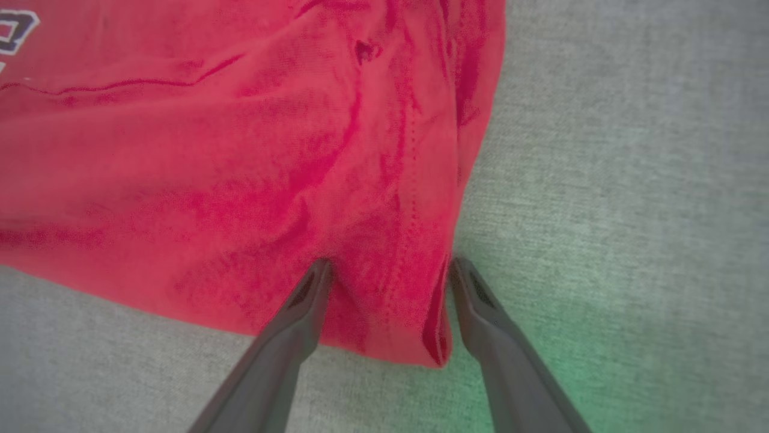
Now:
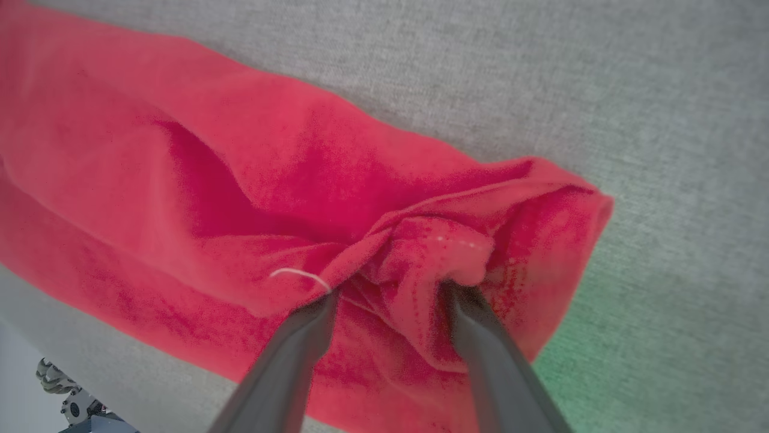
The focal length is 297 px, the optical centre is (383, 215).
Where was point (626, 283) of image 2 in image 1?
[541, 318]
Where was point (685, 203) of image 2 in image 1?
[579, 232]
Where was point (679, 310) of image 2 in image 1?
[596, 336]
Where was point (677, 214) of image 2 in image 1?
[574, 244]
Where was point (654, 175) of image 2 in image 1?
[545, 210]
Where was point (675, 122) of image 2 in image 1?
[555, 158]
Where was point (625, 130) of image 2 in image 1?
[511, 173]
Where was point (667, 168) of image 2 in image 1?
[555, 201]
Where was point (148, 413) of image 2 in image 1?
out of view
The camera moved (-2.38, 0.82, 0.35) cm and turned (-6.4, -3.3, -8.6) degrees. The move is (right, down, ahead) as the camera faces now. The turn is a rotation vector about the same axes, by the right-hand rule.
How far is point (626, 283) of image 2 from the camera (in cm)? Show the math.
In image 1: (541, 318)
Lens distortion: small
Corrected for the turn = (541, 318) rotated by (6.4, 3.3, 8.6) degrees = (542, 308)
Disparity in x = 542 − 626 = -84 px
Pixels from centre = 542 − 383 = 159 px
Depth = (focal length × move right − pixels from centre × move ahead) ÷ disparity = (297 × (-2.38) − 159 × 0.35) ÷ (-84) = (-706.86 − 55.65) ÷ (-84) = -762.51 ÷ (-84) = 9.1 cm
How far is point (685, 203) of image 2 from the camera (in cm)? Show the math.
In image 1: (579, 232)
Lens distortion: too large to triangulate
Depth ≈ 8.4 cm
